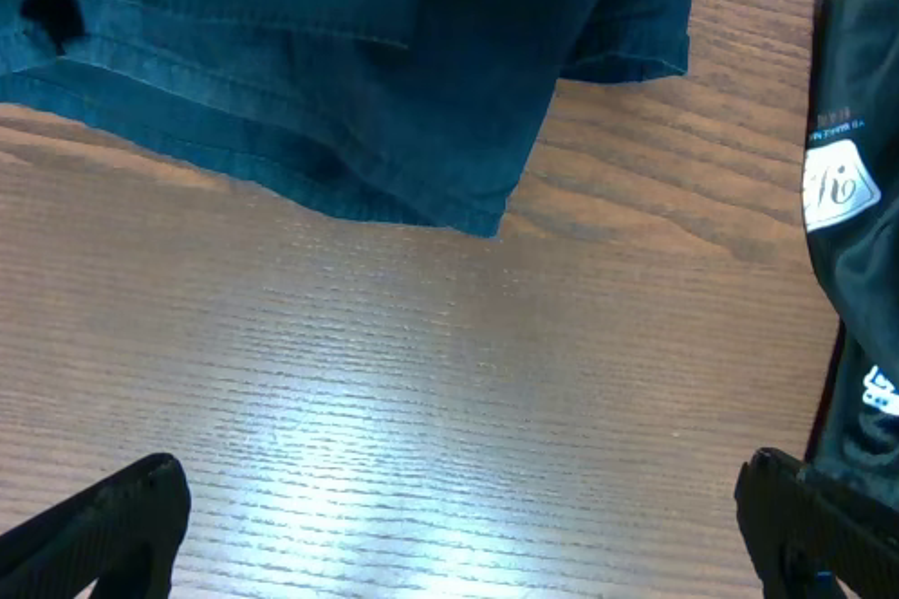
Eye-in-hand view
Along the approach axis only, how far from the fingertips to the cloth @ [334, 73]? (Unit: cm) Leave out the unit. 14.8
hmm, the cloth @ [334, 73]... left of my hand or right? left
